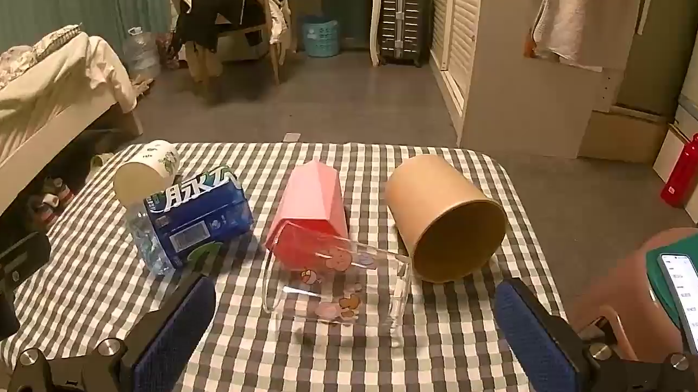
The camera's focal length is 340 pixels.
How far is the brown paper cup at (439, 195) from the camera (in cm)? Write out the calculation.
Actual size ≈ 11.5 cm
Opposite edges: (423, 154), (471, 272)
Apparent size = √((471 - 423)² + (272 - 154)²) = 127 px
Distance from the camera = focal length · actual size / apparent size = 340 · 11.5 / 127 = 30.8 cm
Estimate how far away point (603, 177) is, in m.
1.273
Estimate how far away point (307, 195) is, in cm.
28.0
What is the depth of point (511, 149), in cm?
138.3
